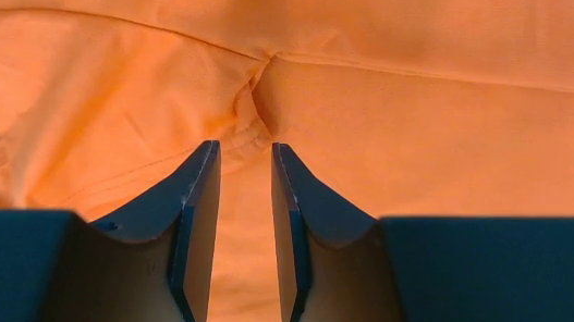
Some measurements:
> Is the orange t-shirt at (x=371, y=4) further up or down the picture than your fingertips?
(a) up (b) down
(a) up
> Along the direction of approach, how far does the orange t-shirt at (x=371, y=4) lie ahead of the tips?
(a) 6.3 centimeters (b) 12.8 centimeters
(a) 6.3 centimeters
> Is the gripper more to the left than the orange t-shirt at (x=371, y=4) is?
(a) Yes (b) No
(a) Yes
